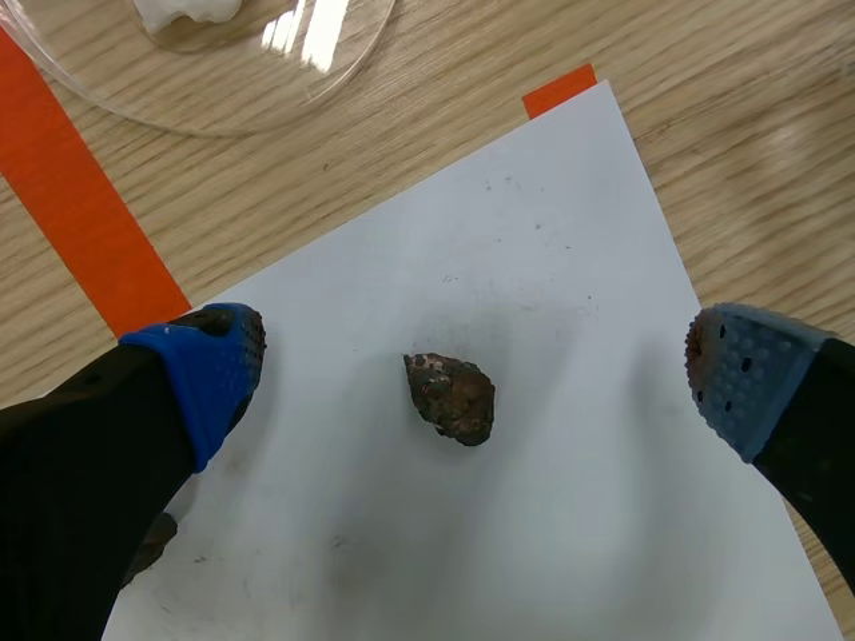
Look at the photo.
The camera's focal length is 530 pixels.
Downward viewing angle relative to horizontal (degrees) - 79 degrees
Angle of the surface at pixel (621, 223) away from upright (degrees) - 90 degrees
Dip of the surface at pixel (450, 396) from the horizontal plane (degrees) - 21 degrees
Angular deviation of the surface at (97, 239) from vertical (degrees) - 90 degrees
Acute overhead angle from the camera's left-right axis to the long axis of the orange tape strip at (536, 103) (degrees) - 27 degrees
